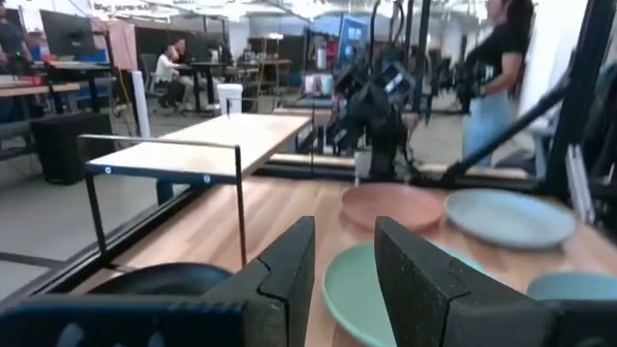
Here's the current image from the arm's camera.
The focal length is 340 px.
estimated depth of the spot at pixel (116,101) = 4247 millimeters
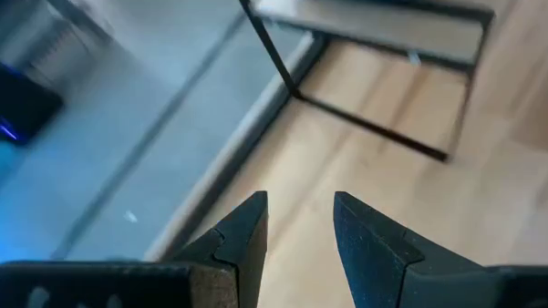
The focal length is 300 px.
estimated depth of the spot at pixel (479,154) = 286 millimeters
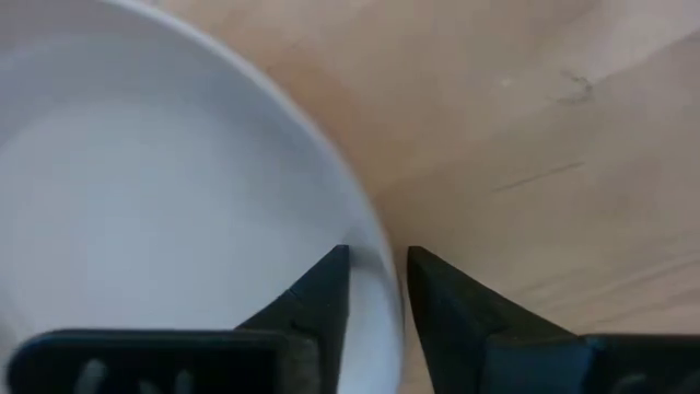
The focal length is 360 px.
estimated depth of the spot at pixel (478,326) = 62 millimeters
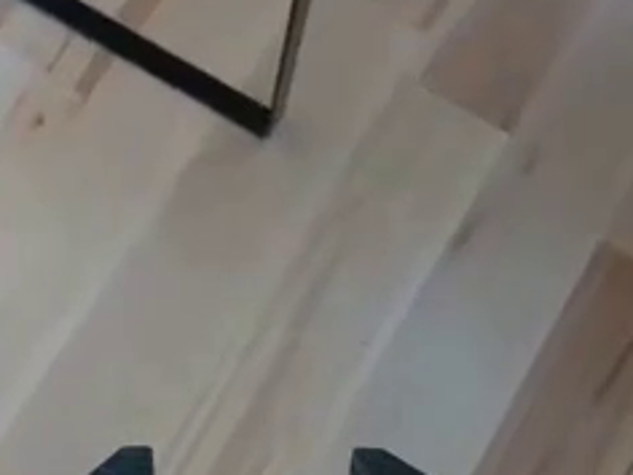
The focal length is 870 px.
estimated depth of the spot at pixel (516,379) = 298 millimeters
